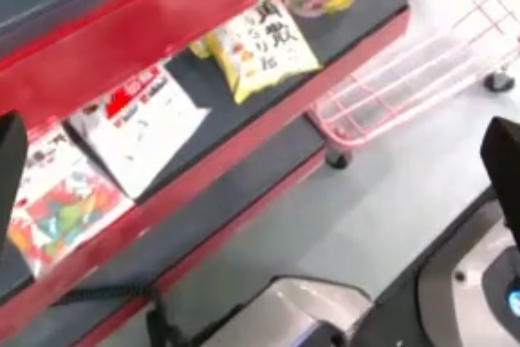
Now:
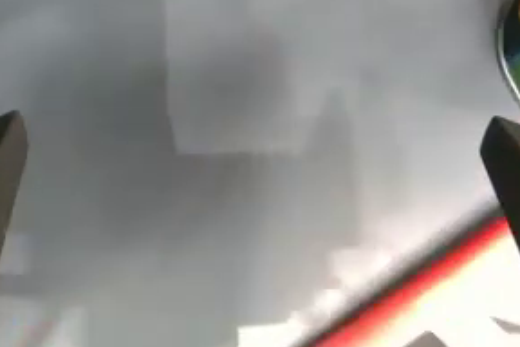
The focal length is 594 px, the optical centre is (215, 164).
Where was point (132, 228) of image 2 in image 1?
out of view
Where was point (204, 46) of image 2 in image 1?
out of view
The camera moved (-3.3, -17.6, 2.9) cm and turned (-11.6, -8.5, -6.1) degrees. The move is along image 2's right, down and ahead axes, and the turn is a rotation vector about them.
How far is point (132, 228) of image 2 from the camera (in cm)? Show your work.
Match in image 1: out of view, so can't triangulate
Depth by eye ≈ 19.4 cm
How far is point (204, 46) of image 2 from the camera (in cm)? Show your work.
Match in image 1: out of view, so can't triangulate
Depth by eye ≈ 20.8 cm
